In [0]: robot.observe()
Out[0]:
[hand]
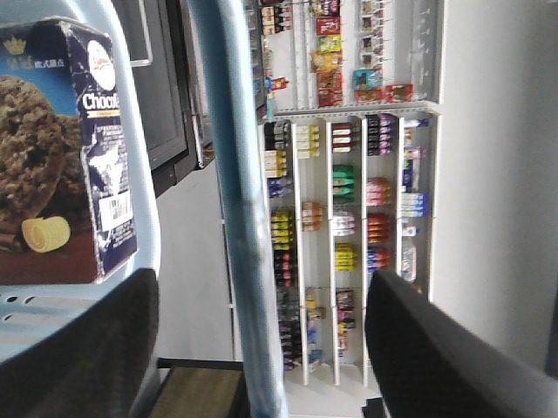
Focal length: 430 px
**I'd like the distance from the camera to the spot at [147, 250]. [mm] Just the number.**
272

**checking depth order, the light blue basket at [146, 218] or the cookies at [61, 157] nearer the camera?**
cookies

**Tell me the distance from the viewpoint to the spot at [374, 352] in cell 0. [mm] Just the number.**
113

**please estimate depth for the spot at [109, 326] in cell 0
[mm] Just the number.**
84

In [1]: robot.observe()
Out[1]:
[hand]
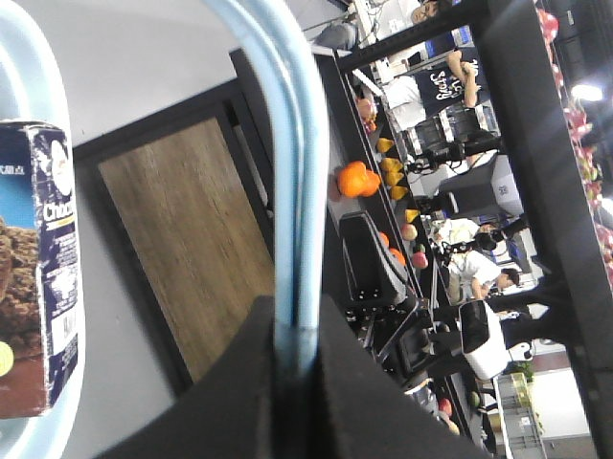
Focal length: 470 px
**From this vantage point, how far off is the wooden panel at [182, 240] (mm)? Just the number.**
1336

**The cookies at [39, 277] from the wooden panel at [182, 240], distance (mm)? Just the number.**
1103

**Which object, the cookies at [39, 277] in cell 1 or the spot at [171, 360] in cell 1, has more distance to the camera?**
spot at [171, 360] in cell 1

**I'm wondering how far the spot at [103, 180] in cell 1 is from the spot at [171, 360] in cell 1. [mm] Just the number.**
612

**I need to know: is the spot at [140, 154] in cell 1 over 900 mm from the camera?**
yes

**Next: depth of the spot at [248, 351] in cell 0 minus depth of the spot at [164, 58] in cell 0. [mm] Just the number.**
-610

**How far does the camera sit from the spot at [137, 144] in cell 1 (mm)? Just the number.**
1316

